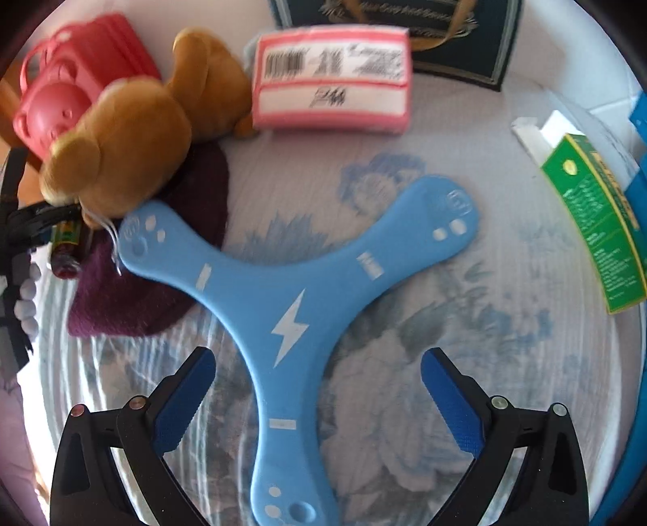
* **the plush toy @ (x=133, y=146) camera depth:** 10.4 cm
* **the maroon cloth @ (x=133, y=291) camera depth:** 14.5 cm
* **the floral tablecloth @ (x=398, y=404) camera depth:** 11.6 cm
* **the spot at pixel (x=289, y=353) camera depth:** 12.3 cm
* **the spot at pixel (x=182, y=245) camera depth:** 14.0 cm
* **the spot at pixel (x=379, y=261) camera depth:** 12.8 cm
